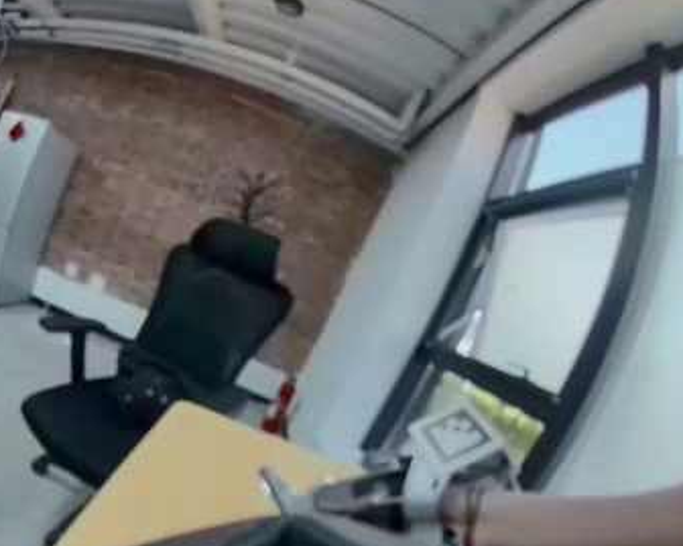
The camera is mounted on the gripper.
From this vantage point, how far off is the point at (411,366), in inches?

62.9 inches.

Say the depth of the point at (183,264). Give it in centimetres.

105.7 centimetres.

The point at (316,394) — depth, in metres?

1.913 metres.

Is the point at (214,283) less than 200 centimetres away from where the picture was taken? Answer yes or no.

Yes.

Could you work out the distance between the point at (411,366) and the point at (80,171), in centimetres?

304.0 centimetres.

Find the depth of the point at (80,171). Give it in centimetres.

216.8 centimetres.

